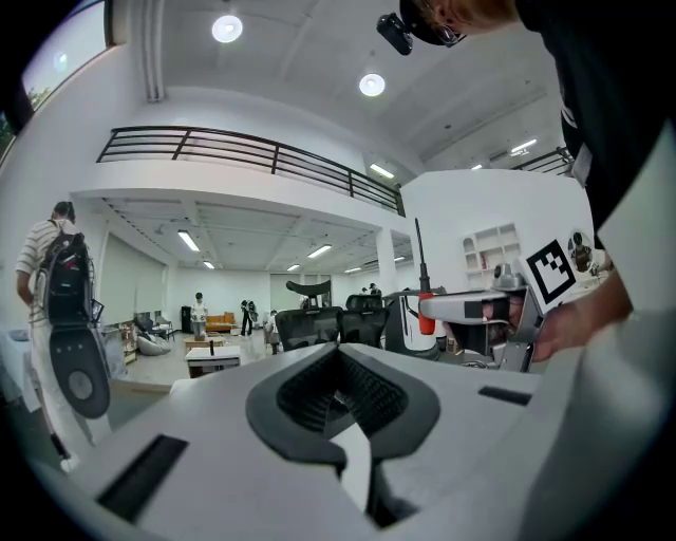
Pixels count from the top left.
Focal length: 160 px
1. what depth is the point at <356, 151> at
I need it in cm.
353.5
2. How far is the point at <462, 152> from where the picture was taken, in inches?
165.7
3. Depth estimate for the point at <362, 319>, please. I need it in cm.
139.8
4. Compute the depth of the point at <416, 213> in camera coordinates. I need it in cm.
328.7
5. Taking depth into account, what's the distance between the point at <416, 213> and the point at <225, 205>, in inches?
148.0
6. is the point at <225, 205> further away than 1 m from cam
yes
